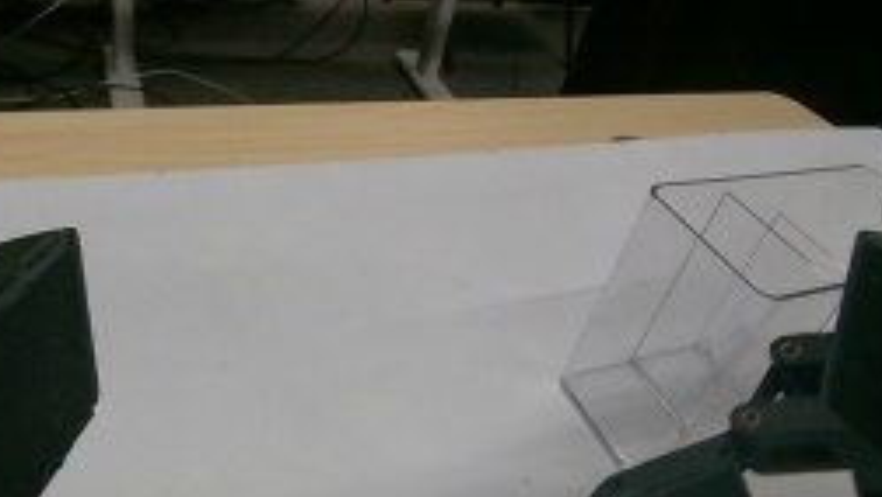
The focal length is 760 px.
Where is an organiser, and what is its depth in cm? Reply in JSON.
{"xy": [719, 309], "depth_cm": 24.7}
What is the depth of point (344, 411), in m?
0.295
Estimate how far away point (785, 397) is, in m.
0.195
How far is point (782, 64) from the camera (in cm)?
131.8
